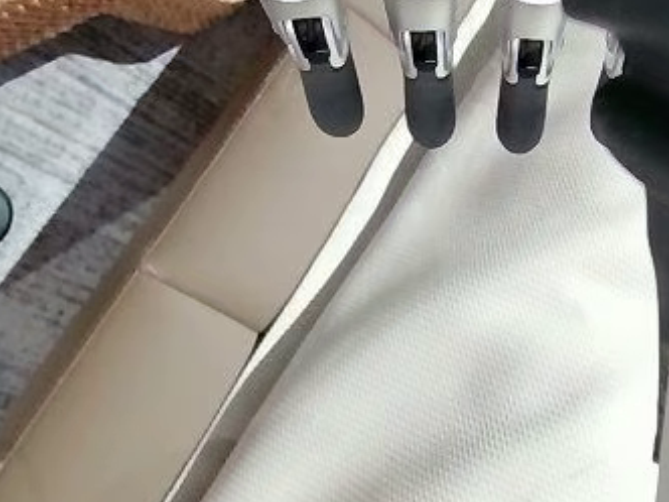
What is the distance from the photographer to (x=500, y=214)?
35.8 centimetres

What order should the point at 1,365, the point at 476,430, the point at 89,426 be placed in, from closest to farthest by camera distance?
1. the point at 476,430
2. the point at 89,426
3. the point at 1,365

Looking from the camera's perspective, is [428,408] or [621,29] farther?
[428,408]

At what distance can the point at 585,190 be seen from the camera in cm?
33.9

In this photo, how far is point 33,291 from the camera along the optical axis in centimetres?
56.8

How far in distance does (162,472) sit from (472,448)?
178 millimetres

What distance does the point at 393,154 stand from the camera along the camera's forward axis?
1.427 feet

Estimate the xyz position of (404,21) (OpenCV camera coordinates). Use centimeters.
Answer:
(1.9, -5.9, 16.5)

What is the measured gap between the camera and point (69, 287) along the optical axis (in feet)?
1.904

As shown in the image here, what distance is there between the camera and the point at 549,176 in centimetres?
35.5

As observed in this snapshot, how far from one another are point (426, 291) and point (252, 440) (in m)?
0.128

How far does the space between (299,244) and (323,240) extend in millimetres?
15

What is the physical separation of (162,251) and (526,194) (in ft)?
0.733

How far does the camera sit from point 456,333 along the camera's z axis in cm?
33.2

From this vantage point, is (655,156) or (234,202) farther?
(234,202)

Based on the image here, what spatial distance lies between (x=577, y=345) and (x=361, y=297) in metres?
0.135

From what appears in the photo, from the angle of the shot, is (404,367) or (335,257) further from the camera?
(335,257)

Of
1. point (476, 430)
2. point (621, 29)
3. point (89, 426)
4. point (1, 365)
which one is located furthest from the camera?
point (1, 365)

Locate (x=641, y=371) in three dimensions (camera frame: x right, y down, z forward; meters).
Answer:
(0.158, 0.062, 0.302)

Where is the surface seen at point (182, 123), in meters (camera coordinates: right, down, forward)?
(-0.131, -0.114, 0.623)

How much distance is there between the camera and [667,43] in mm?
56

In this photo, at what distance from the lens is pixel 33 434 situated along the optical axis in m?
0.395

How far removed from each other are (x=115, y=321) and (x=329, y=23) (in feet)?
0.984
